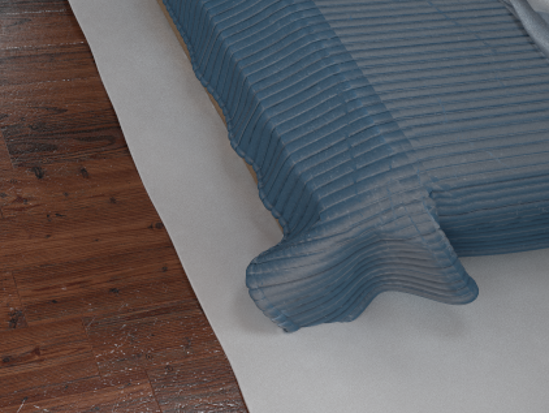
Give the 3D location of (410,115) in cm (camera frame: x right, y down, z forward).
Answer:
(26, -18, 220)

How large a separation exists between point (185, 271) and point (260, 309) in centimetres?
18

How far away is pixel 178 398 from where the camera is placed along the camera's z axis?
6.52 ft

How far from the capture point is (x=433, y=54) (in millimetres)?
2370

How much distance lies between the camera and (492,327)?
2.23m

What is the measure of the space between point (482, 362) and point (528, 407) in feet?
0.37

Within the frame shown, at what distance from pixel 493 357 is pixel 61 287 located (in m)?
0.81

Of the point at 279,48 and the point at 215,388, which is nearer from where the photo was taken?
the point at 215,388

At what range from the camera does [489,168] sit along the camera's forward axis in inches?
85.4

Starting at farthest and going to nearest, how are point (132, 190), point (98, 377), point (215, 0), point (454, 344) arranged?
point (215, 0) > point (132, 190) > point (454, 344) > point (98, 377)

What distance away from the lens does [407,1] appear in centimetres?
250

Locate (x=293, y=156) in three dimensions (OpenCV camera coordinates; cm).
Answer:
(4, -10, 219)

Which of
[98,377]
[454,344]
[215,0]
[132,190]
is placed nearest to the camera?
[98,377]

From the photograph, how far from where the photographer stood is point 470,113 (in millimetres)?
2241

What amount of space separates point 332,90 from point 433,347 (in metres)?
0.53

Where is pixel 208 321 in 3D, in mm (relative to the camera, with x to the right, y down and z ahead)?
(-122, 207, 2117)

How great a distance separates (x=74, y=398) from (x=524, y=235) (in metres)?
0.94

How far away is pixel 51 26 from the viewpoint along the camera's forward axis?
8.76ft

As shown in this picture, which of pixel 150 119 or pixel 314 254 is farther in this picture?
pixel 150 119

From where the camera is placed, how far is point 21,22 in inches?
105

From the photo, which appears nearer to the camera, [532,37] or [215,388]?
[215,388]

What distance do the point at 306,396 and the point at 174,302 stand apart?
302 mm

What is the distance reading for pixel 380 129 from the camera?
2.16 meters
